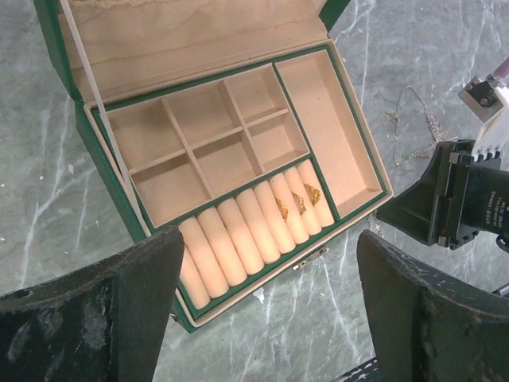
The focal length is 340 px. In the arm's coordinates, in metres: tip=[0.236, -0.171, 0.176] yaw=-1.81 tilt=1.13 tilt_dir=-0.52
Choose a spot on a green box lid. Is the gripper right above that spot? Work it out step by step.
Green box lid: pixel (52, 36)
Where the gripper would land: (193, 238)
Offset right in the image ≈ -0.093 m
Offset up in the image ≈ 0.098 m
Image right, in the arm's axes = (cos(yaw), sin(yaw)) = (cos(-1.81), sin(-1.81)) = (-0.237, -0.972)
Image up, in the arm's axes = (-sin(yaw), cos(yaw)) = (0.972, -0.237)
Move = offset right * image right + offset up * image up = -0.093 * (-0.237, -0.972) + 0.098 * (0.972, -0.237) = (0.117, 0.067) m
New position = tip + move = (0.236, -0.171) + (0.117, 0.067) = (0.353, -0.104) m
Distance to move = sqrt(0.117^2 + 0.067^2) = 0.135 m
Lined up (within 0.02 m)? 0.135 >= 0.02, so no
